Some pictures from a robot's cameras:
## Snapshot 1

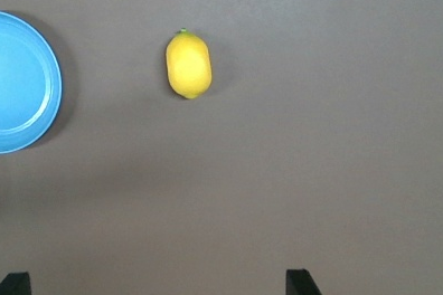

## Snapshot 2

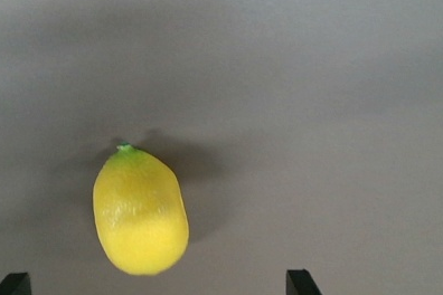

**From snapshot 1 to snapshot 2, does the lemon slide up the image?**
No

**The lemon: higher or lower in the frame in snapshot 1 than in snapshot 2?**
Higher

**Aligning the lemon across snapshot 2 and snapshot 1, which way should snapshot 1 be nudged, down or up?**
Down

